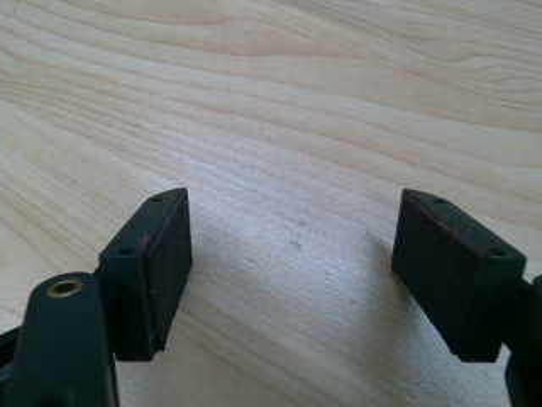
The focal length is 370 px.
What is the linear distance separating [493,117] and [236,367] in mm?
125

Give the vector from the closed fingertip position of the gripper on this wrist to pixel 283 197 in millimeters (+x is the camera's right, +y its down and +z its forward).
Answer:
(-2, -6, 7)

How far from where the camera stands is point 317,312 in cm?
10.0

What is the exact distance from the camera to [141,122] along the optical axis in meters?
0.131

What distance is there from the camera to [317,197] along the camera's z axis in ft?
0.387

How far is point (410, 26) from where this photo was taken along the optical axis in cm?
16.1

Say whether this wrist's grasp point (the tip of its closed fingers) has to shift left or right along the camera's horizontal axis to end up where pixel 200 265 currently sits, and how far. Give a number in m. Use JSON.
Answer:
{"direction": "left", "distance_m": 0.026}

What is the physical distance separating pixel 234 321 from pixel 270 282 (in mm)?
15

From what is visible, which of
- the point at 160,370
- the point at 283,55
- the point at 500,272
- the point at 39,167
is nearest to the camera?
the point at 500,272

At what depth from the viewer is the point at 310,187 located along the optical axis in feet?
0.393

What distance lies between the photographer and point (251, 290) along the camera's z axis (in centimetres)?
10.3

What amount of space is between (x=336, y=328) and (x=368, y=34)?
12.4 cm

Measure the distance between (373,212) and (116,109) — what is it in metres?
0.099

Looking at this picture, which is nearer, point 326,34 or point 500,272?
point 500,272

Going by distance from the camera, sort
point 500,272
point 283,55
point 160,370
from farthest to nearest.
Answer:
point 283,55 → point 160,370 → point 500,272

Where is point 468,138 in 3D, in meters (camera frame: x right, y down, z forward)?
(0.070, -0.023, 0.132)

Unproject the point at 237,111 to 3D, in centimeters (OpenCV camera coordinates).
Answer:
(-1.2, -3.4, 13.5)

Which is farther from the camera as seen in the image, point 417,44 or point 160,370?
point 417,44

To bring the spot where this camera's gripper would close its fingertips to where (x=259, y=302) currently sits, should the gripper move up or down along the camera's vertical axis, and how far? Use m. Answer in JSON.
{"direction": "down", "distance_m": 0.024}

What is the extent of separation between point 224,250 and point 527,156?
10.9 cm

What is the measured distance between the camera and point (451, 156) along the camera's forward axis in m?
0.128

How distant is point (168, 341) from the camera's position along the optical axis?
3.76 inches

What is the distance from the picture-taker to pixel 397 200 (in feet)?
0.388

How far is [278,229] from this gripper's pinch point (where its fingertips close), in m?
0.006

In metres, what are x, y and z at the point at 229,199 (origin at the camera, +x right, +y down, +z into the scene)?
(-0.013, -0.001, 0.117)

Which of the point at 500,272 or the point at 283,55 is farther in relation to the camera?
the point at 283,55

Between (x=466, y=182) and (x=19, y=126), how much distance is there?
15.8 centimetres
